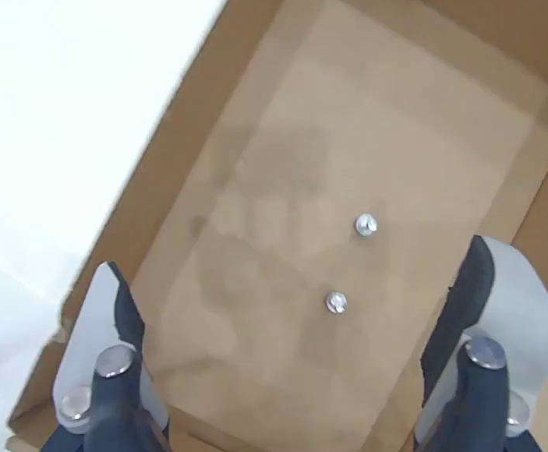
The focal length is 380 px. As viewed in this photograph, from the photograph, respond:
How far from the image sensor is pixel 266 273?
0.754 feet

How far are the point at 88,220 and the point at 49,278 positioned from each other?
42 mm

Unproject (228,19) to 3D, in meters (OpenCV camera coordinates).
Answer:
(-0.022, -0.094, 0.176)

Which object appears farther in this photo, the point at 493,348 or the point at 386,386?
the point at 386,386

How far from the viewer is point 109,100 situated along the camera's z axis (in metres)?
0.239

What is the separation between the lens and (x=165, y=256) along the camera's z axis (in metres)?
0.228

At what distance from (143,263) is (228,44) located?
131 mm

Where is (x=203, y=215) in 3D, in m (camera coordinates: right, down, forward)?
(-0.043, -0.003, 0.229)

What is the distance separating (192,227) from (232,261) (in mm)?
31

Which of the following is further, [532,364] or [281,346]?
[281,346]

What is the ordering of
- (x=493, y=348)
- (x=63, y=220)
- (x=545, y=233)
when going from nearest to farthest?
1. (x=493, y=348)
2. (x=545, y=233)
3. (x=63, y=220)

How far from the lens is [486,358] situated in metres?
0.074

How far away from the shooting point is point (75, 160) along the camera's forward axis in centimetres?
23.8

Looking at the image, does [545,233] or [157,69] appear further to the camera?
[157,69]

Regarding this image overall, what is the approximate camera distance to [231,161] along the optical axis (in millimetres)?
229

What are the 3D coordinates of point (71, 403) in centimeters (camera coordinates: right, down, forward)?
(-4.3, 3.8, 8.2)

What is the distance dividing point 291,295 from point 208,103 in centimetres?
12.0

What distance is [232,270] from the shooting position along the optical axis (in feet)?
0.752

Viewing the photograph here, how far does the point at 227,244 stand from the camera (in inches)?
9.02

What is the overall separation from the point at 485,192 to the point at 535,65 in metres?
0.087

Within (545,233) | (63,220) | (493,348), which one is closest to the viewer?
(493,348)

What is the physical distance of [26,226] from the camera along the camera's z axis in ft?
0.778

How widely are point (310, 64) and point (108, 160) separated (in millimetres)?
136
